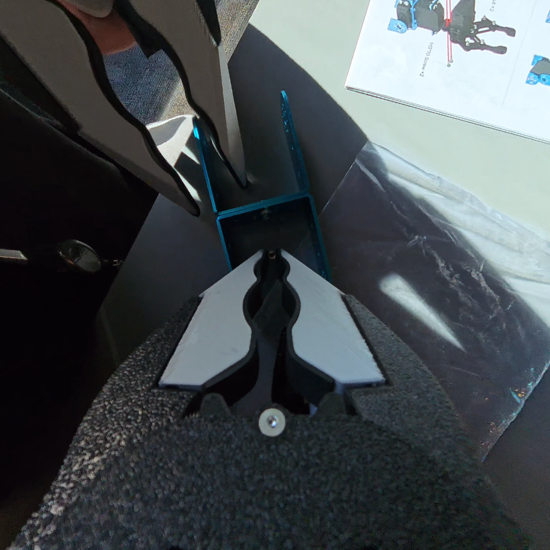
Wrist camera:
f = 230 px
Query: From the printed instruction sheet at pixel (461, 74), how far is point (248, 209), in millimetres? No need to be exact. Just the number.
Result: 167
Query: Can you tell how far the printed instruction sheet at pixel (461, 74) is from the camera, in millimetres? No need to be exact. Just the number.
Result: 150
Query: Point (533, 318) nearer to the lens than point (169, 84)? Yes or no?
Result: yes
